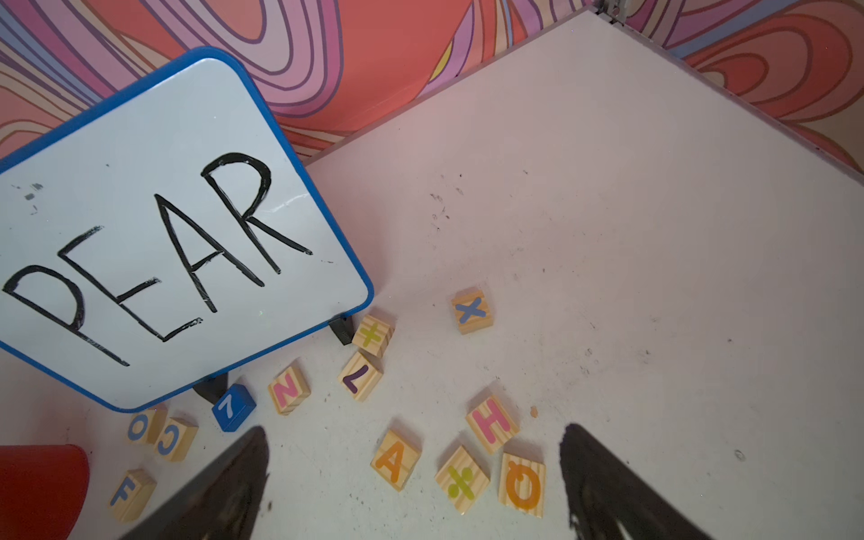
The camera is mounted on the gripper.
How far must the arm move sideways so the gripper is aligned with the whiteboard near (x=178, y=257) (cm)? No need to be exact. left 20 cm
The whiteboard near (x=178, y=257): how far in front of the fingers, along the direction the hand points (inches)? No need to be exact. 6 in
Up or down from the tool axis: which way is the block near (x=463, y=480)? down
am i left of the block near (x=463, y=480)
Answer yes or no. yes
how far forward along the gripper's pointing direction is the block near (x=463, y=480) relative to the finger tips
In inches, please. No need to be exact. 3 in
